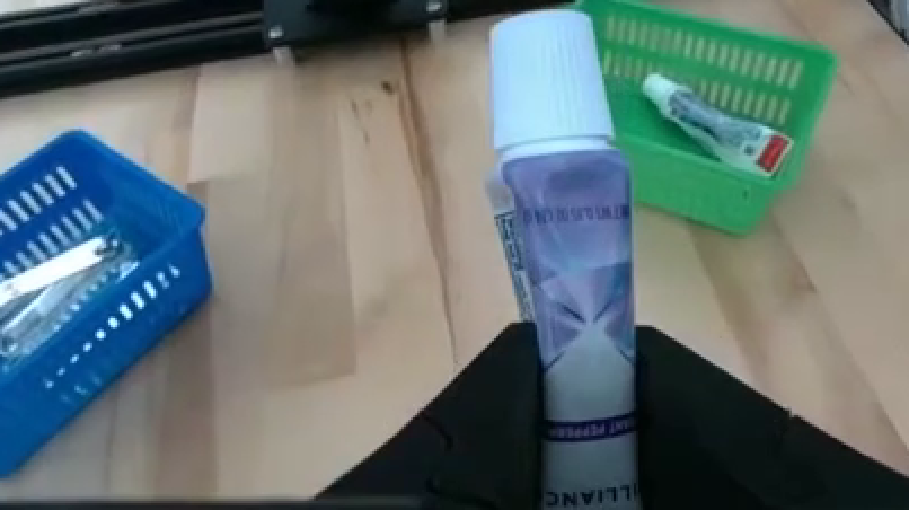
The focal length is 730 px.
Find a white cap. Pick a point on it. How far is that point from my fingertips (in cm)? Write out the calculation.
Where the fingertips would meet: at (585, 364), depth ≈ 11.0 cm
White cap: at (549, 95), depth ≈ 9.4 cm
Ahead = object depth - fingertip depth = 9.4 - 11.0 = -1.6 cm
Right of the fingertips ≈ -0.6 cm
Down from the fingertips ≈ -3.7 cm
Total distance = √(ahead² + right² + down²) = √((-1.6)² + (-0.6)² + (-3.7)²) = 4.1 cm
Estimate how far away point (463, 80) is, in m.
0.48
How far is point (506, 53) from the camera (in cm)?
9.9
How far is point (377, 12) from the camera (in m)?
0.50
